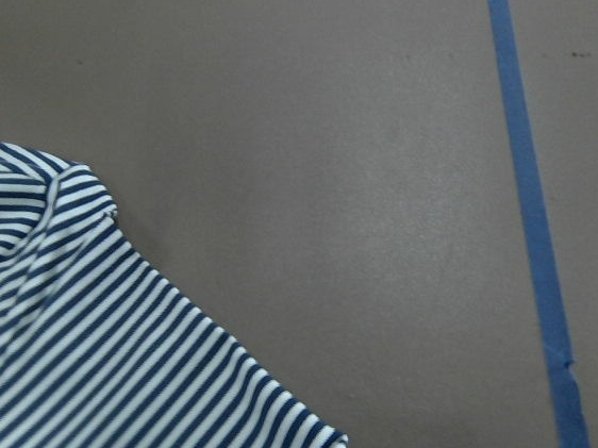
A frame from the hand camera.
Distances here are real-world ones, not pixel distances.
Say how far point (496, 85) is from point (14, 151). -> Straight line: 23.1 cm.
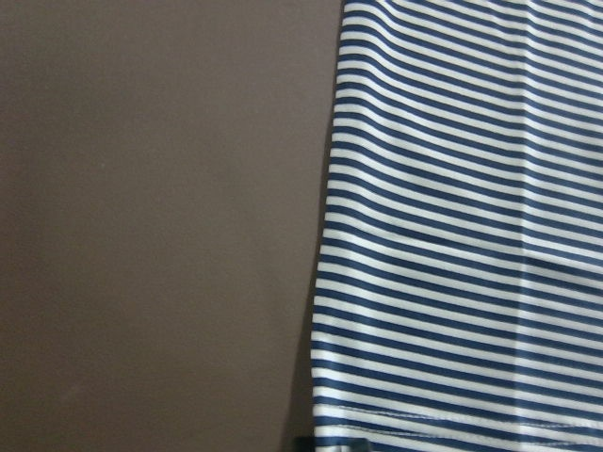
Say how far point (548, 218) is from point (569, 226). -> Straight line: 1.1 cm.
